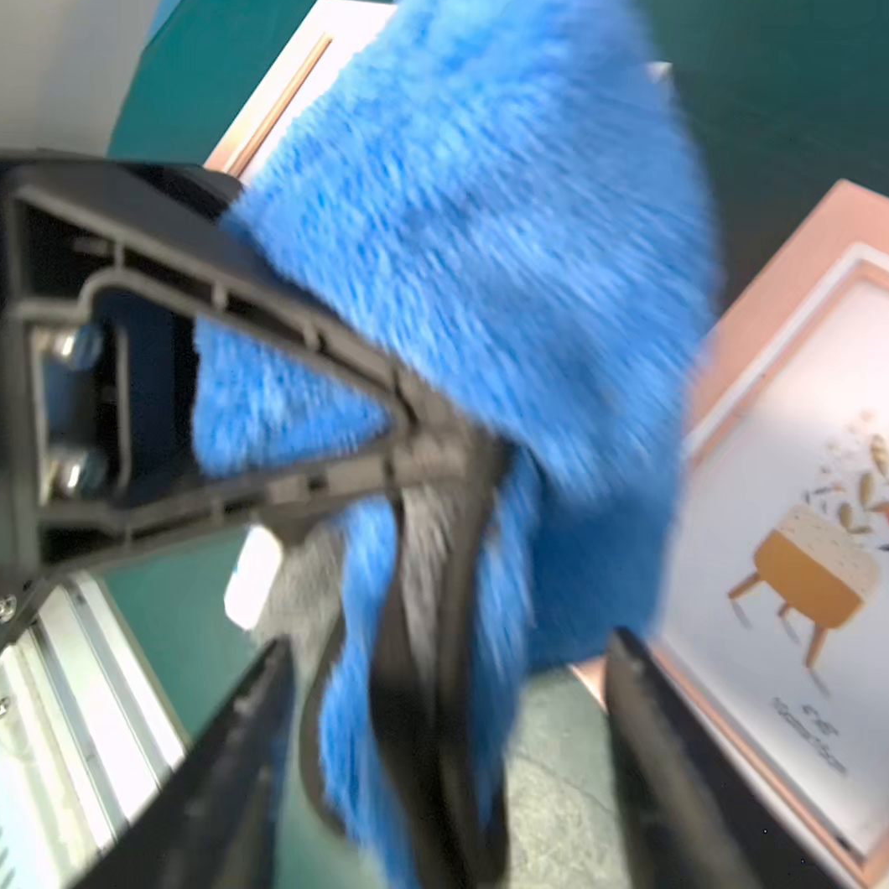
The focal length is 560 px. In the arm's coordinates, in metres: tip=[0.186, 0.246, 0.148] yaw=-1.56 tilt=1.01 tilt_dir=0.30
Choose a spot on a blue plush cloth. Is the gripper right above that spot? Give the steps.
Blue plush cloth: pixel (480, 194)
Going straight down, the gripper lands at: (436, 703)
Gap right in the picture ~ 0.027 m
Gap up in the picture ~ 0.058 m
Picture right, in the arm's axes = (cos(yaw), sin(yaw)) = (cos(-1.56), sin(-1.56)) = (0.011, -1.000)
Picture up, in the arm's axes = (-sin(yaw), cos(yaw)) = (1.000, 0.011)
Move = gap right * picture right + gap up * picture up = 0.027 * (0.011, -1.000) + 0.058 * (1.000, 0.011) = (0.058, -0.026) m
New position = tip + move = (0.186, 0.246) + (0.058, -0.026) = (0.244, 0.220) m
Distance to move = sqrt(0.058**2 + (-0.026)**2) = 0.064 m
Lined up (within 0.02 m)? 0.064 >= 0.02, so no
